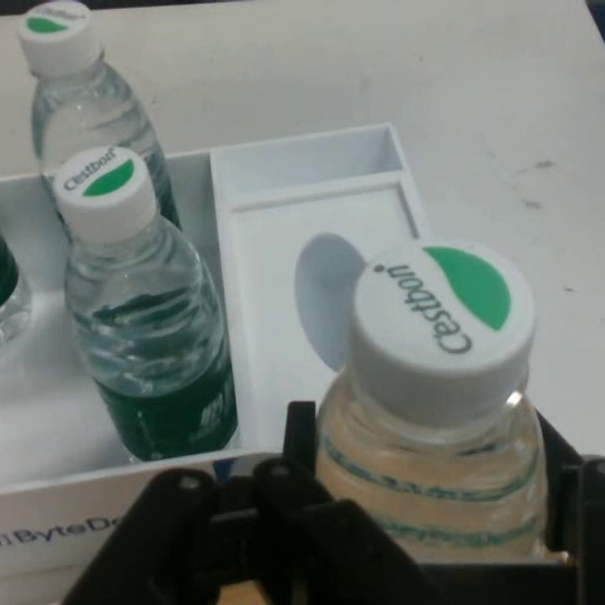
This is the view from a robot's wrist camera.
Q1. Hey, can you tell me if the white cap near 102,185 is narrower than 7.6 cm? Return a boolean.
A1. True

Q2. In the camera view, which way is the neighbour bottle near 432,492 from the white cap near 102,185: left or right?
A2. Right

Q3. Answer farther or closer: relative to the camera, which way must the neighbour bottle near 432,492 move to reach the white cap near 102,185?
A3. Farther

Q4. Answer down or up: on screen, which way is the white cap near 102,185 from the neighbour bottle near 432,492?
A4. Up

